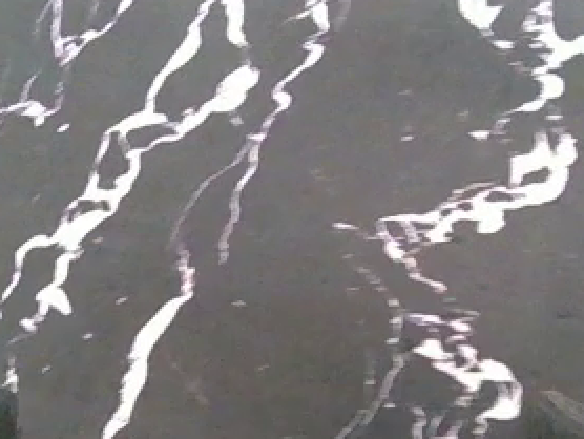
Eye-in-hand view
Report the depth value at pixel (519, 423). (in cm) about 20.6 centimetres
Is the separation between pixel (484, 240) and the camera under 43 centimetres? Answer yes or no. yes
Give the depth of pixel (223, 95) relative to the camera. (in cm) about 28.9 centimetres
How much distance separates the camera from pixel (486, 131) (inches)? about 10.3 inches
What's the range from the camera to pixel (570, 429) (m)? about 0.125 metres
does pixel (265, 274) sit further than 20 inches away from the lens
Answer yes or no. no
